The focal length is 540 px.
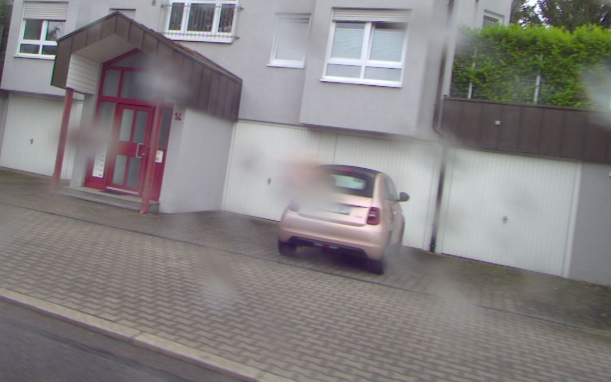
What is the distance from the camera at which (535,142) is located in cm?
1134

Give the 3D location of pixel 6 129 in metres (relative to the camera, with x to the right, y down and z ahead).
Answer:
(-9.52, -1.87, 16.16)

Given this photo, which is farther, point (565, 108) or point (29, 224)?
point (565, 108)

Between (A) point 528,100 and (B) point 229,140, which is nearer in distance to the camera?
(A) point 528,100

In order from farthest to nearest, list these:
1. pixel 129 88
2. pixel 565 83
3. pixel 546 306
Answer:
1. pixel 129 88
2. pixel 565 83
3. pixel 546 306

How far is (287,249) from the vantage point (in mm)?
8294

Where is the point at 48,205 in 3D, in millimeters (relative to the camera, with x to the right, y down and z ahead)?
(-5178, 284, 10375)

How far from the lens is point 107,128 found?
12.7 m

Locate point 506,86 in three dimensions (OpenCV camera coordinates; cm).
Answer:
(437, -224, 1212)

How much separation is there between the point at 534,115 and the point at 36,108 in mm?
13772

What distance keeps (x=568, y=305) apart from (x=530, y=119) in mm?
4500

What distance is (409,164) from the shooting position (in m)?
12.3

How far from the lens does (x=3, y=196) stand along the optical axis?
10.7 metres

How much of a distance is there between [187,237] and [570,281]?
288 inches

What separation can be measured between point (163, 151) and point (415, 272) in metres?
5.99

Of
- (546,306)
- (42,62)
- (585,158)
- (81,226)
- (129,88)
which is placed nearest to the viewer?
(546,306)

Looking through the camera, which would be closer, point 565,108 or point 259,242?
point 259,242

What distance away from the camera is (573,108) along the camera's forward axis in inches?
437

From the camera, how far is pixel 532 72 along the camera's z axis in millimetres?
11994

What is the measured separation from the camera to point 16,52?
1544 cm

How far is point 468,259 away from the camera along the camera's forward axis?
1185 cm

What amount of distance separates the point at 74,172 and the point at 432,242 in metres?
10.2

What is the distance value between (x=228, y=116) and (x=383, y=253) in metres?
6.63
